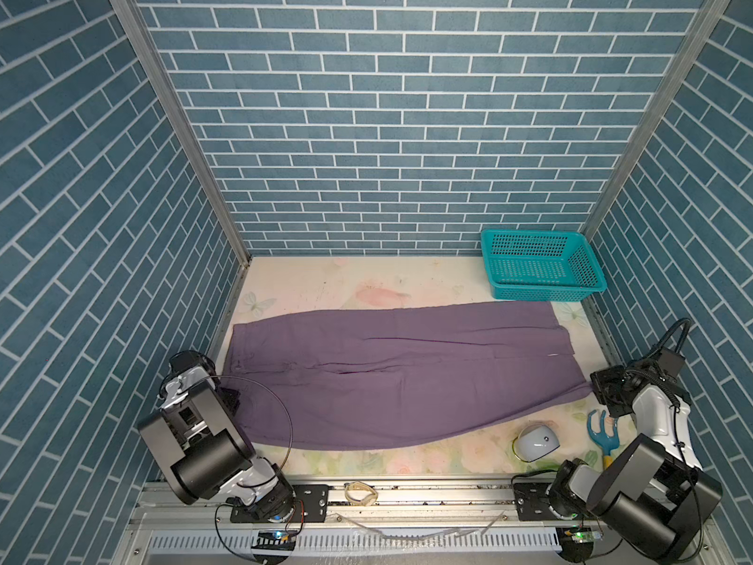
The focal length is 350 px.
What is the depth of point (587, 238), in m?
1.167
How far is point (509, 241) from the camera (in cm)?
119.4
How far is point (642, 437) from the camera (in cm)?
44.3
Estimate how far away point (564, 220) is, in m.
1.149
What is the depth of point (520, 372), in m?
0.994
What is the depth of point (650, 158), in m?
0.911
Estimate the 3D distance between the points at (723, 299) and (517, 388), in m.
0.476
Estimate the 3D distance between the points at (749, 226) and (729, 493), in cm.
53.3
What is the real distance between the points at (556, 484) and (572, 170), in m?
0.828
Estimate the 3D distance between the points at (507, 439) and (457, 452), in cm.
12.9
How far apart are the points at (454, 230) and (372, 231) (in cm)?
28.2
